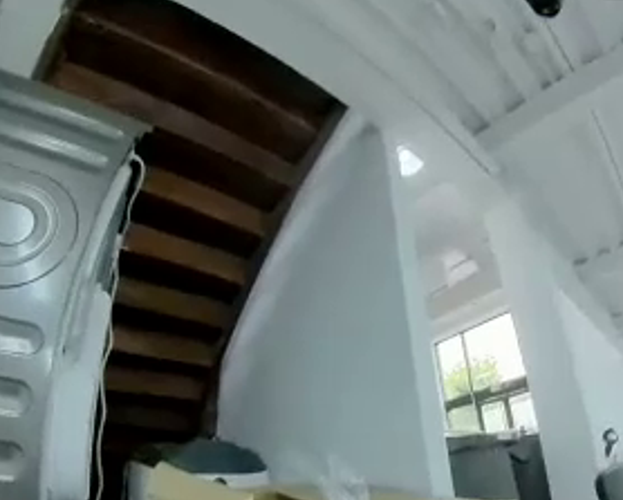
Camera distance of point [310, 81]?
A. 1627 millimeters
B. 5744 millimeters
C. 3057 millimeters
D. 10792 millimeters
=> A
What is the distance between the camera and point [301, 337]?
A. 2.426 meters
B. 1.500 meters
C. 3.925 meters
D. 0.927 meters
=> B
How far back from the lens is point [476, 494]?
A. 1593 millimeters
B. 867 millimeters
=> B
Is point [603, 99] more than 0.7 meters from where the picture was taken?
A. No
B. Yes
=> B
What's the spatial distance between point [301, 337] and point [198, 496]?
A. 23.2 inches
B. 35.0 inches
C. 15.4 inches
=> B
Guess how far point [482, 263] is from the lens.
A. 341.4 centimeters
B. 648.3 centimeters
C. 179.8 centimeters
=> A
